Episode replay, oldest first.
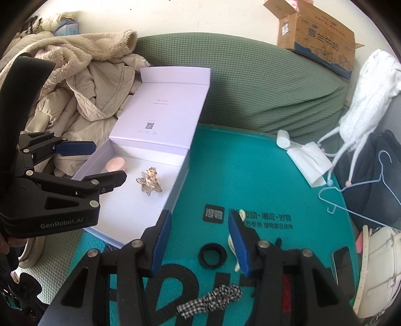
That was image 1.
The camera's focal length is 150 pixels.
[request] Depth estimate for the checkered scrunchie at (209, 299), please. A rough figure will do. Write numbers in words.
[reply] One hundred fifty-nine millimetres.
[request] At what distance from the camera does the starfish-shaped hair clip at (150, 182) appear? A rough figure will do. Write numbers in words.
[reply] Two hundred eighty-four millimetres.
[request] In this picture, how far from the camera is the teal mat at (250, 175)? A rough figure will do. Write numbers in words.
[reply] Three hundred fifty-eight millimetres.
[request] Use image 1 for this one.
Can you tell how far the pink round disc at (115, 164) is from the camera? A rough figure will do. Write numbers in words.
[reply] Three hundred thirty-three millimetres.
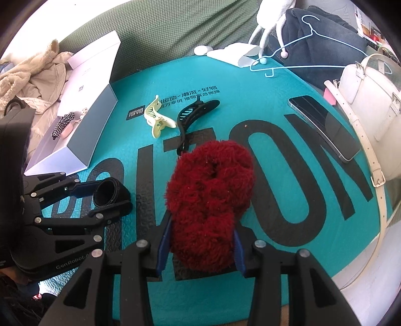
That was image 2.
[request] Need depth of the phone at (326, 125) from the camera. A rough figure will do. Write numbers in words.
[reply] One hundred seventy-three millimetres.
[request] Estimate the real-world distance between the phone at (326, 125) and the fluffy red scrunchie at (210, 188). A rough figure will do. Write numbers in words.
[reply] Two hundred twenty-one millimetres.
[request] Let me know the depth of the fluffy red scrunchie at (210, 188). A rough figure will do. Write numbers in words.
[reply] One hundred seven millimetres.
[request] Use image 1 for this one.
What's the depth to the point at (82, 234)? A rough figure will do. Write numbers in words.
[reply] Two hundred twenty-nine millimetres.
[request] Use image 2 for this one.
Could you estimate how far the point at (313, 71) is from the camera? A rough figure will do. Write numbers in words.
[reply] Two hundred thirty-three millimetres.
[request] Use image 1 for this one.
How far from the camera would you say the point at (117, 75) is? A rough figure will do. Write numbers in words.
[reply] Three hundred seventy-two millimetres.
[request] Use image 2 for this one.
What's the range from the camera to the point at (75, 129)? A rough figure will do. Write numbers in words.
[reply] Three hundred fourteen millimetres.
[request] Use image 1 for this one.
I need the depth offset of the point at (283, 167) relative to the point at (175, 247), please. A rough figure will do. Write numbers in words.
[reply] One hundred forty-four millimetres.
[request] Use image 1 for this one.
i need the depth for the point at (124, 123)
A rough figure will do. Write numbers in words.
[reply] Three hundred sixty-three millimetres.
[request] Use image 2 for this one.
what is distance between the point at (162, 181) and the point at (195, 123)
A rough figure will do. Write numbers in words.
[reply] One hundred one millimetres.
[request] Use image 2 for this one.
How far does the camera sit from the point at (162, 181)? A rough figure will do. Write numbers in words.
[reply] One hundred seventy-seven millimetres.
